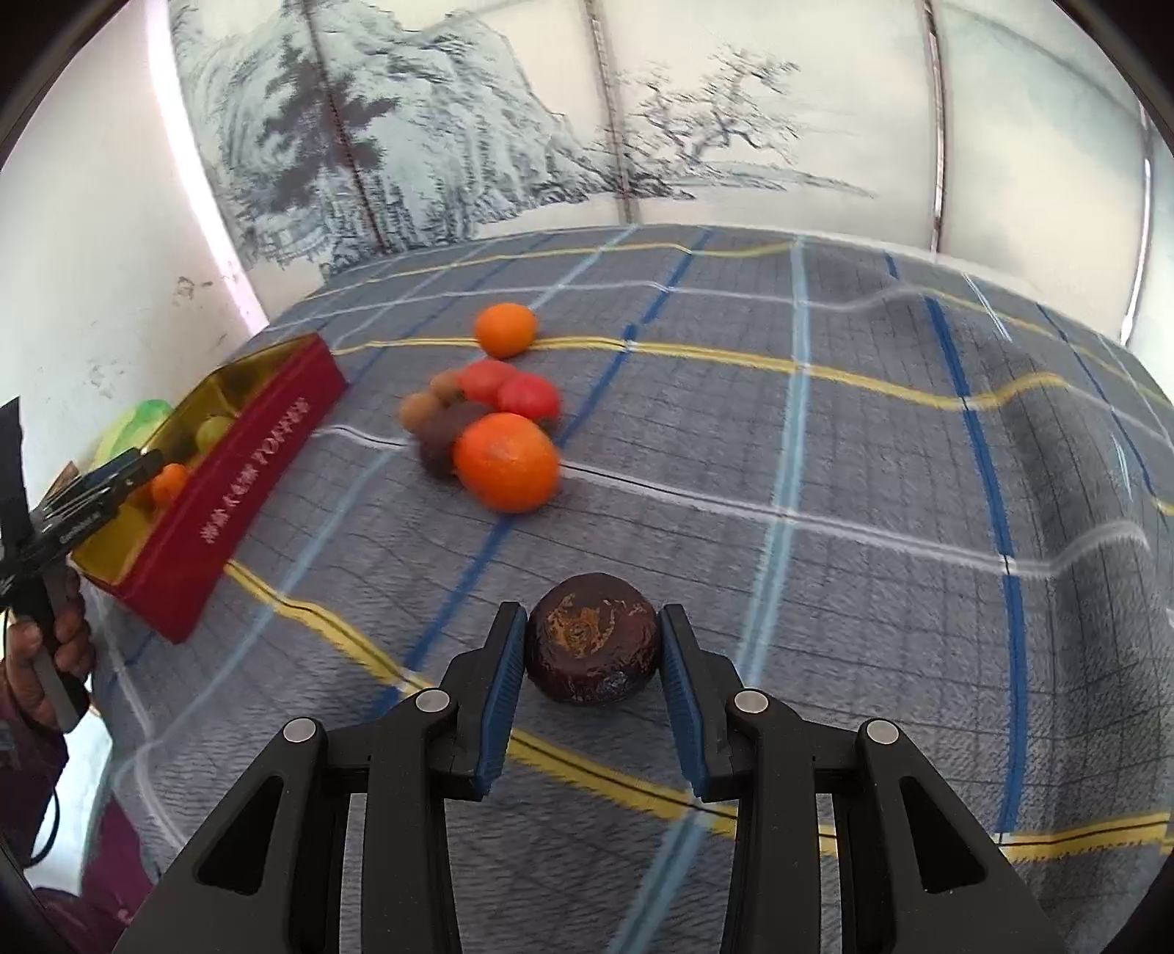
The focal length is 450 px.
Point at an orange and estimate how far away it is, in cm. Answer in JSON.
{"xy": [507, 461], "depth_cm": 16.0}
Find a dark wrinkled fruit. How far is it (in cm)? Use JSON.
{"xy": [593, 634], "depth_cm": 10.9}
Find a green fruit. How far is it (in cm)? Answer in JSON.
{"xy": [213, 428], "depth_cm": 25.6}
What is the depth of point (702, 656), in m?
0.093
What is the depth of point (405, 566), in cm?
17.0
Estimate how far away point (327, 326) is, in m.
0.452
